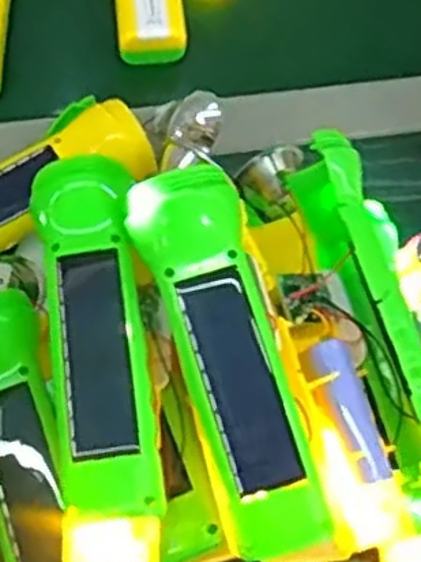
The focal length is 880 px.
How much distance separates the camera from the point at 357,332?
16.80 inches

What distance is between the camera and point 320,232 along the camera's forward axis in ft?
1.46

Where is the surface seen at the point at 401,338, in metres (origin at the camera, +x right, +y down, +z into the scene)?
(0.082, 0.025, 0.394)

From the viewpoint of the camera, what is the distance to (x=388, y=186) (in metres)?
0.53

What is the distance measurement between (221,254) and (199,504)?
109 millimetres

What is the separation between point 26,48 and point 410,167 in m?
0.28

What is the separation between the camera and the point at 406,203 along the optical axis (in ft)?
1.73

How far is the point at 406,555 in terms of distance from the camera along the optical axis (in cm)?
43.0

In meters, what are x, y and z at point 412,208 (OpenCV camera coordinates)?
(0.117, -0.043, 0.526)

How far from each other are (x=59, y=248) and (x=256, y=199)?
12.1 centimetres

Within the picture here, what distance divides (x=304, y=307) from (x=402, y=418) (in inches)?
2.63

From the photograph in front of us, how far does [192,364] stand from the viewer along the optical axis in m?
0.37

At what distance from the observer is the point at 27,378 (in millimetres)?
407

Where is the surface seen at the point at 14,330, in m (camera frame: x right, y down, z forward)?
(-0.095, 0.024, 0.419)

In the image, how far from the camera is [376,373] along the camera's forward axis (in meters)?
0.42

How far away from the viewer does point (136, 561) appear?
38.7cm
